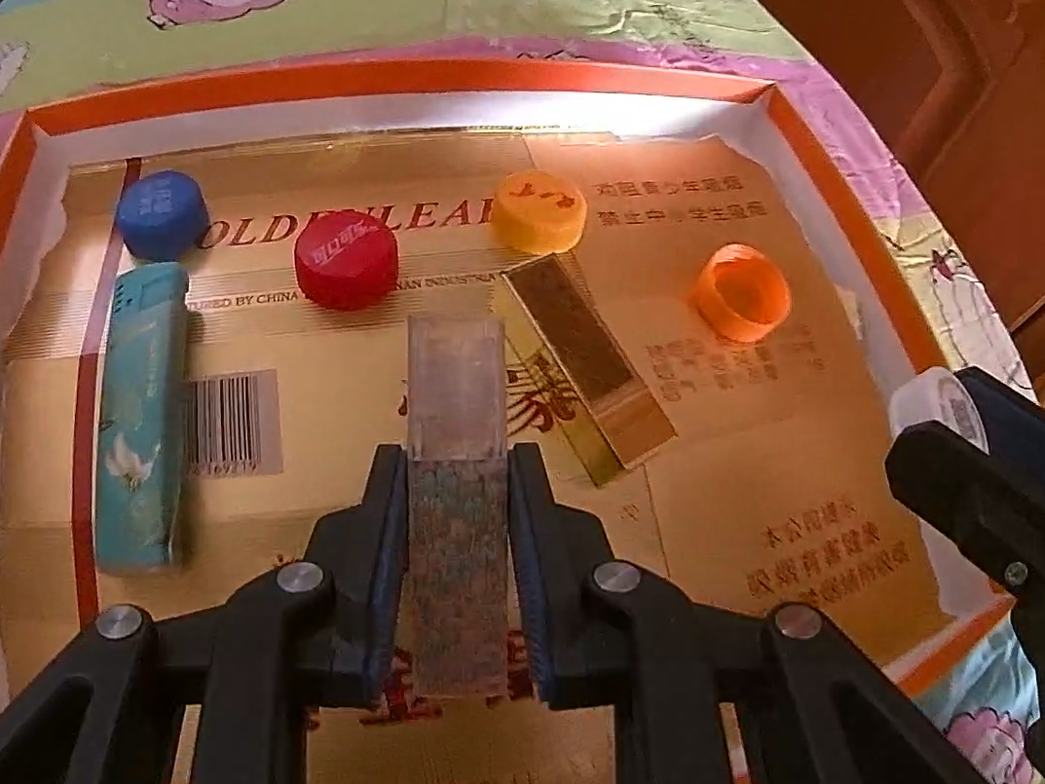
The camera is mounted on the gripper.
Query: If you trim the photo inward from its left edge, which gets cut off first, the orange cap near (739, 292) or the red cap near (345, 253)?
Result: the red cap
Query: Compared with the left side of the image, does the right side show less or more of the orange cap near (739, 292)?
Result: more
